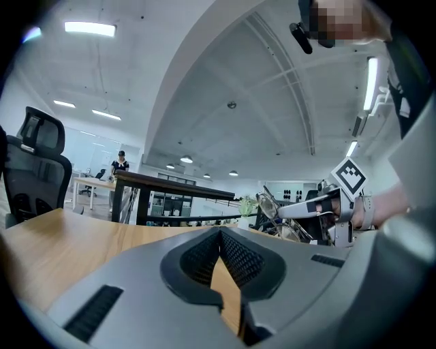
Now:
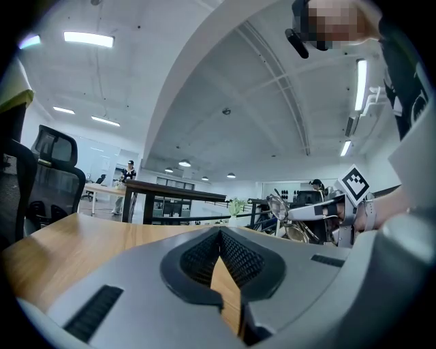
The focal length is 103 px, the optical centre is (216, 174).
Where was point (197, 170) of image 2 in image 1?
[199, 166]
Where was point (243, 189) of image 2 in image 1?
[245, 188]
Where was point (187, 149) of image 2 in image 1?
[189, 145]
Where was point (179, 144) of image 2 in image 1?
[181, 140]
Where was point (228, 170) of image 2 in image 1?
[231, 167]
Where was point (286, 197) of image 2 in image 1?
[288, 197]
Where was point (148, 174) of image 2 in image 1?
[149, 170]
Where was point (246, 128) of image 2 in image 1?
[250, 124]
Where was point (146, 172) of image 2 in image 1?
[147, 167]
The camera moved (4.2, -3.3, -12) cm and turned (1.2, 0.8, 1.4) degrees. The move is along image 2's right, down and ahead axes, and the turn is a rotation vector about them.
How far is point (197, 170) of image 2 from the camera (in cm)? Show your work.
Same point in image 1: (199, 166)
Lens distortion: small
With the camera's turn undone = (199, 166) rotated by (-1.2, -0.8, -1.4) degrees = (197, 169)
Disparity in y = 169 - 170 = -1 px, too small to triangulate
Depth by eye: about 692.7 cm
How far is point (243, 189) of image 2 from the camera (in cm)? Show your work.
Same point in image 1: (245, 188)
Lens distortion: small
With the camera's turn undone = (245, 188) rotated by (-1.2, -0.8, -1.4) degrees = (244, 189)
Disparity in x = 244 - 243 = 1 px, too small to triangulate
Depth by eye: about 602.4 cm
